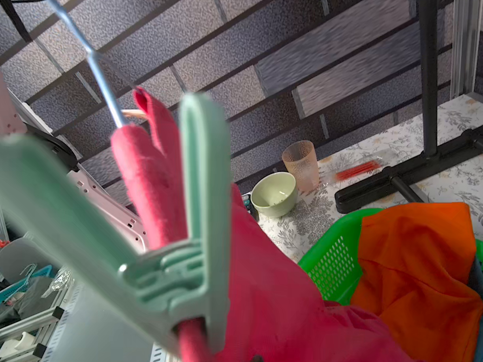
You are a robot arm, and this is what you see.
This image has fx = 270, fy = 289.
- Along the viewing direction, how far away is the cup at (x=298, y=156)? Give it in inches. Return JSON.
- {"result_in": 26.0}
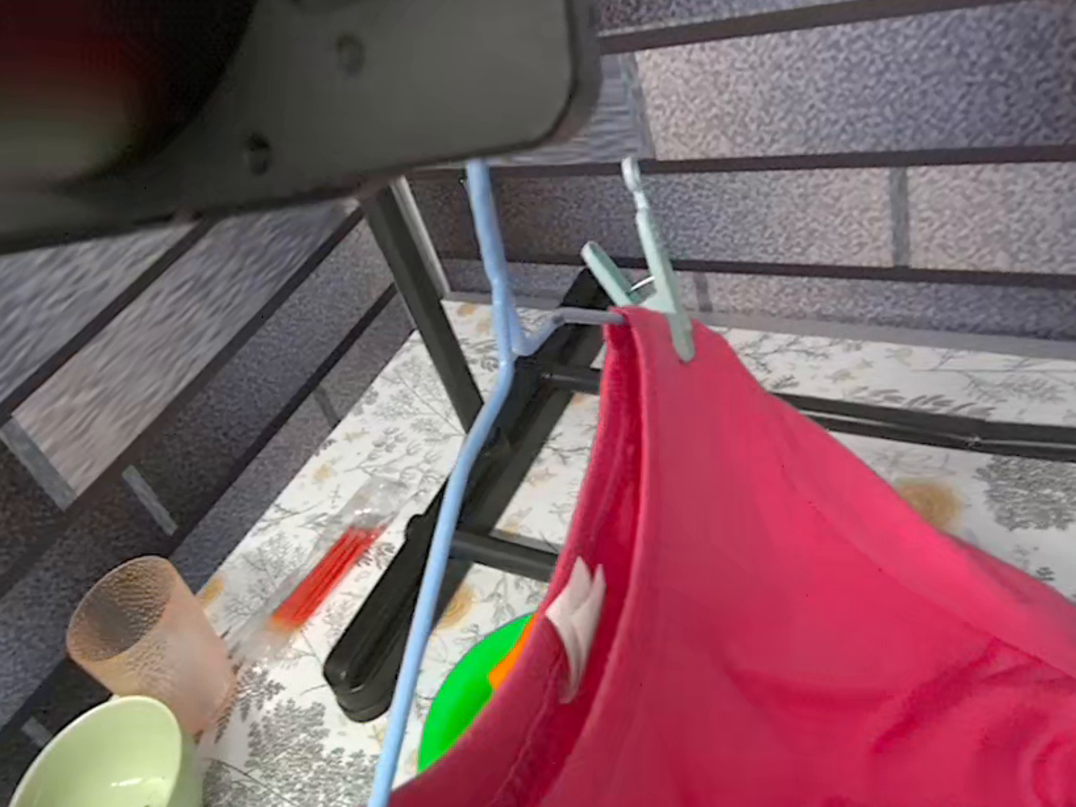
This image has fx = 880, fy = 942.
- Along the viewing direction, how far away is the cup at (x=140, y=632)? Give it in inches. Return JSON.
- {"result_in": 23.2}
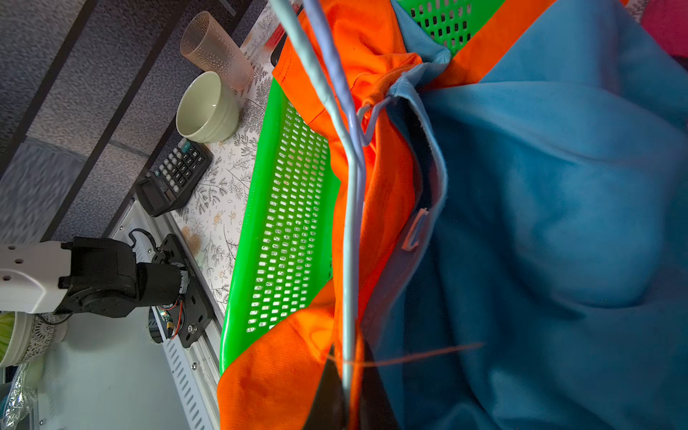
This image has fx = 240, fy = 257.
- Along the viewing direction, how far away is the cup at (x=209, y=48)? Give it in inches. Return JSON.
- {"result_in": 15.2}
